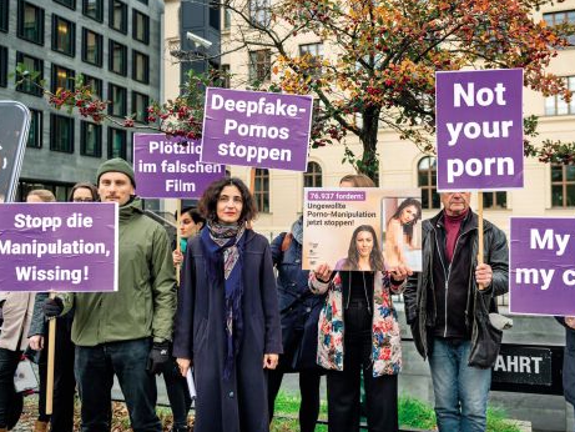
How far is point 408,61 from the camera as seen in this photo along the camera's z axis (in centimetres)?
531

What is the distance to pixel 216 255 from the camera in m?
3.98

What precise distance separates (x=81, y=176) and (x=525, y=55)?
39890 mm

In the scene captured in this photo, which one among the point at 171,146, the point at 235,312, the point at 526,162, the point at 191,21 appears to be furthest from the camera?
the point at 526,162

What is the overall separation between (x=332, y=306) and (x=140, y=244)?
1362mm

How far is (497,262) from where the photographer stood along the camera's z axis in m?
4.06

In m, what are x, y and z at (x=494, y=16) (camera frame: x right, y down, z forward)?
(1.91, -1.83, 5.54)

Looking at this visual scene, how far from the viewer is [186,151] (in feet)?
19.1

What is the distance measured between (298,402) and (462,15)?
4590 mm

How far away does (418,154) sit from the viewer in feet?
106

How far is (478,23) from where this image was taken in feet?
18.8

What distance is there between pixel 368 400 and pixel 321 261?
963 mm

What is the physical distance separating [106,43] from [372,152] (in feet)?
137

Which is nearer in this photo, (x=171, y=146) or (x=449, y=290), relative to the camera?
(x=449, y=290)

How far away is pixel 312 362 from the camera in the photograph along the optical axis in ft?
14.8

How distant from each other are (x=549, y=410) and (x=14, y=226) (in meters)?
6.97

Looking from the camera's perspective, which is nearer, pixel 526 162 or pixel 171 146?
pixel 171 146

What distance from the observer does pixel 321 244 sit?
4.00 metres

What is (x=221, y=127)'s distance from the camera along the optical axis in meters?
5.06

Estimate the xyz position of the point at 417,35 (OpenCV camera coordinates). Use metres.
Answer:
(1.21, -1.67, 5.62)

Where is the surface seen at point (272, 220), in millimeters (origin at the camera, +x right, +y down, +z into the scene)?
(-854, 250, 35521)

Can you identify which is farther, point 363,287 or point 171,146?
point 171,146

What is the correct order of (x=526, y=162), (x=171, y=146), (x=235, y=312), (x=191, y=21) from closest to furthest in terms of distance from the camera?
(x=235, y=312), (x=171, y=146), (x=191, y=21), (x=526, y=162)
